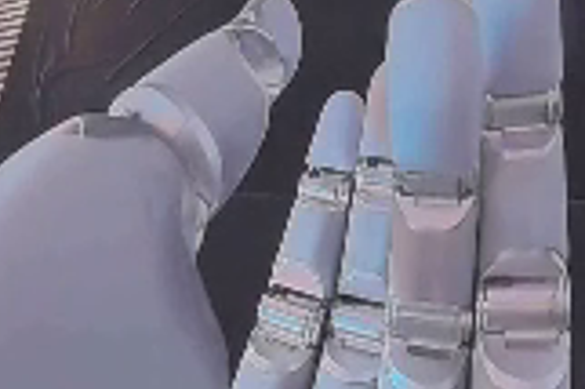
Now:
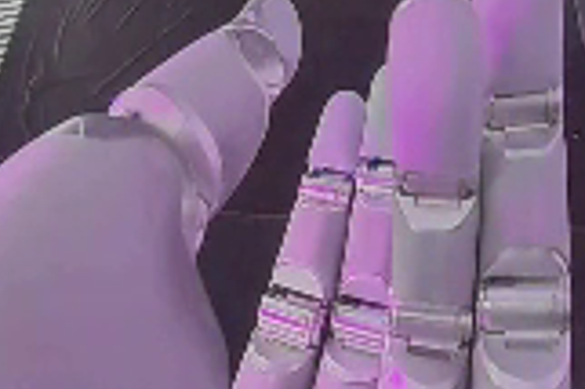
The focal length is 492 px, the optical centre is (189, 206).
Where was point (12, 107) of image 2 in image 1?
[25, 97]
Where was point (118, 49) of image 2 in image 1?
[129, 34]
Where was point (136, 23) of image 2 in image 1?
[147, 8]
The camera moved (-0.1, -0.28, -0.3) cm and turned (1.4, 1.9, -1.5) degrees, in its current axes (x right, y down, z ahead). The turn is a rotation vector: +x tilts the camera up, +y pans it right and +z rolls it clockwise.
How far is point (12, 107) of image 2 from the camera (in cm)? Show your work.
Match in image 1: (25, 97)
Lens distortion: too large to triangulate
Estimated depth: about 110.7 cm
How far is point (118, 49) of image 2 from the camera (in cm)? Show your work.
Match in image 1: (129, 34)
Lens distortion: too large to triangulate
Estimated depth: about 105.6 cm
